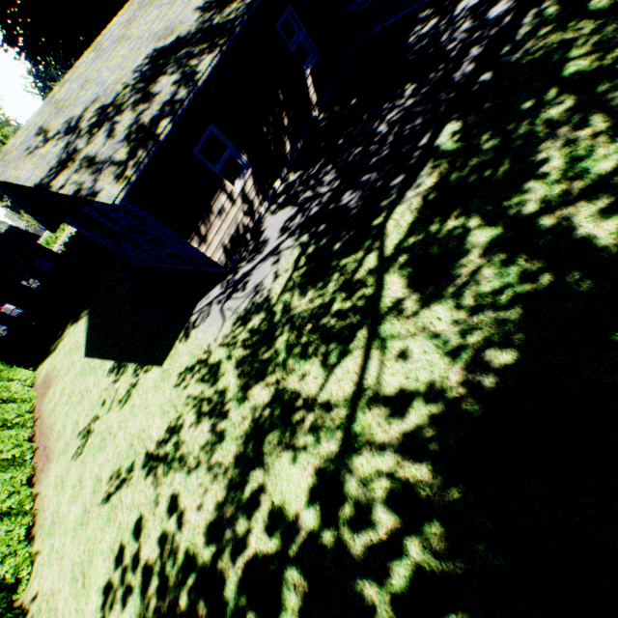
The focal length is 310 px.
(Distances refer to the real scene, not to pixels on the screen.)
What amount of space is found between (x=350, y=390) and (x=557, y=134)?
5.22 metres

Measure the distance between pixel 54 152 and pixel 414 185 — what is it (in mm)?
9014

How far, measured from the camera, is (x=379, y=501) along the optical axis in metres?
3.99

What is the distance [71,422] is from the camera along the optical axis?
38.6 feet

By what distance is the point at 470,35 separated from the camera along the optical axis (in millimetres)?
7590

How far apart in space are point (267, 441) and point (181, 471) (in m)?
2.52

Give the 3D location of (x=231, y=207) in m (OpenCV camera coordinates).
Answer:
(-2.30, -3.02, 9.15)

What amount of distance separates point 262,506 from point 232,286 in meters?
5.79

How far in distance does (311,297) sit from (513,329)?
12.3 feet

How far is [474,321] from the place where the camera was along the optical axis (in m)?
4.32

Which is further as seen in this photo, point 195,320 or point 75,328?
point 75,328

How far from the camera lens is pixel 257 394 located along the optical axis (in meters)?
6.29

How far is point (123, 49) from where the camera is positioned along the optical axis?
9.26 meters

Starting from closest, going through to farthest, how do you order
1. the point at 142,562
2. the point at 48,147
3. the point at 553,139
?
the point at 553,139, the point at 142,562, the point at 48,147

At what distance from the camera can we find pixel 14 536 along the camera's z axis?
28.9 feet

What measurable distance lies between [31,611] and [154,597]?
516 centimetres

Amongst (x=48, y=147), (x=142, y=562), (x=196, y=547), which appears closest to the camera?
(x=196, y=547)

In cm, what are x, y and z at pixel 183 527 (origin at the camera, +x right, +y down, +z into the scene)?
(-236, 413, 583)

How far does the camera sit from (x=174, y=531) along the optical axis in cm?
593

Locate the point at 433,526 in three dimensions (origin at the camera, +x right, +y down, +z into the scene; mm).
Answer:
(1416, 2484, 3525)

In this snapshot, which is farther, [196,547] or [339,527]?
[196,547]

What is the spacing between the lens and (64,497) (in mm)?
9312

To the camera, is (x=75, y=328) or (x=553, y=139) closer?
(x=553, y=139)
